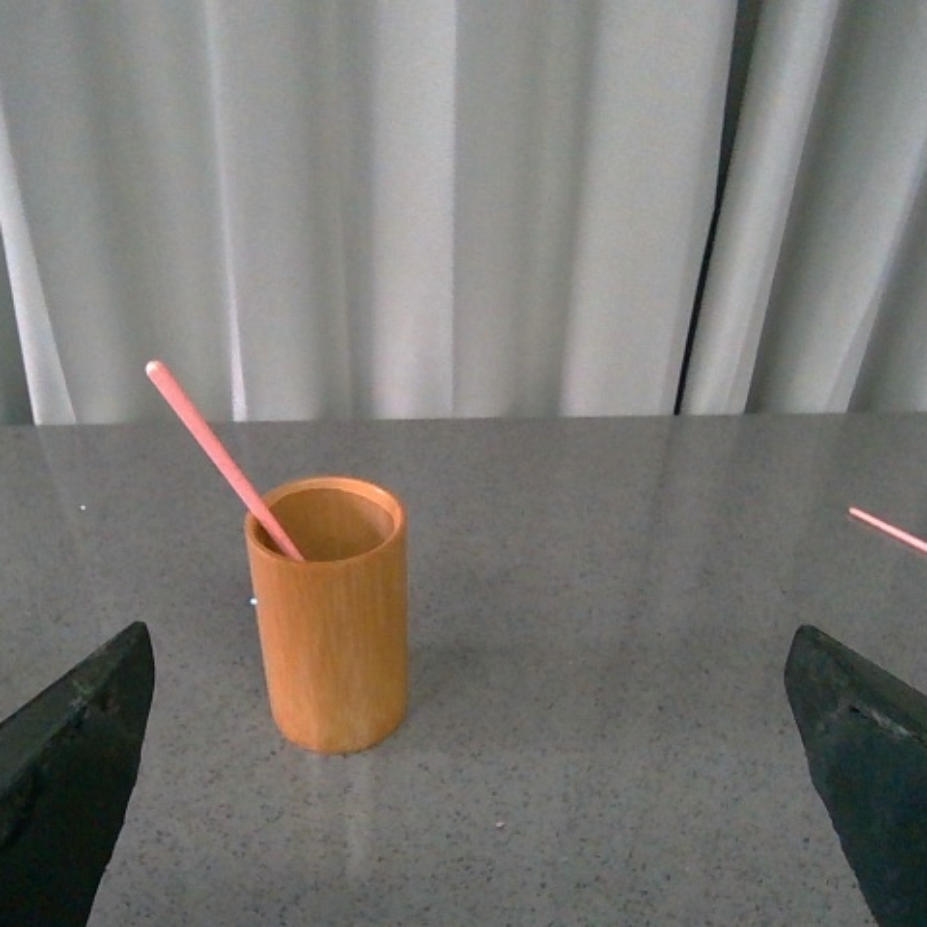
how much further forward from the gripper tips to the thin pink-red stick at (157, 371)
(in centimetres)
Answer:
21.3 cm
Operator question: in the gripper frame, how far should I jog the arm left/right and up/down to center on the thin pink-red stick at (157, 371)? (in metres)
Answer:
0.104 m to the left; 0.050 m down
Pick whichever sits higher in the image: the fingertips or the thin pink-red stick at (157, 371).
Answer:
the thin pink-red stick at (157, 371)
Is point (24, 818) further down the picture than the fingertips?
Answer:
yes
